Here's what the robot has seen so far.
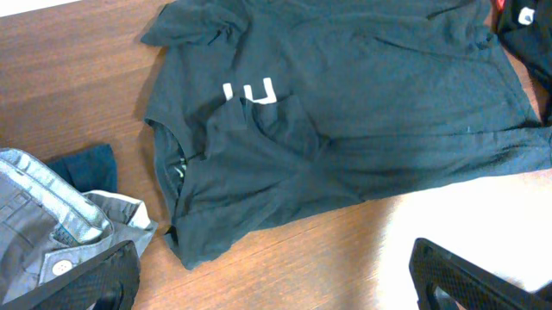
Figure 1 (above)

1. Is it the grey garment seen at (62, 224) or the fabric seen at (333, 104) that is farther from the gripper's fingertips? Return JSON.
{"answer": "fabric"}
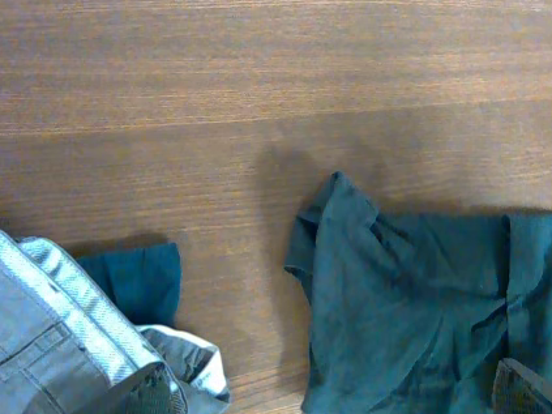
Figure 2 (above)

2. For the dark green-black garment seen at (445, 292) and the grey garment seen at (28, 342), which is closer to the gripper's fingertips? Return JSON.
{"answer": "grey garment"}
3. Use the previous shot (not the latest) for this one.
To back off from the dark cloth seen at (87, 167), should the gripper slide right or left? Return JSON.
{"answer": "right"}
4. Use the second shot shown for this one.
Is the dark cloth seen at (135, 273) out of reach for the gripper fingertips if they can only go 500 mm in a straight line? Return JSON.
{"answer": false}
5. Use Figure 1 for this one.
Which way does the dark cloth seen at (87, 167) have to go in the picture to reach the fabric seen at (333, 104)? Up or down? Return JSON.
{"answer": "up"}
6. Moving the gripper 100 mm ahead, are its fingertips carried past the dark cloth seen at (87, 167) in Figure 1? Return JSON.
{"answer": false}
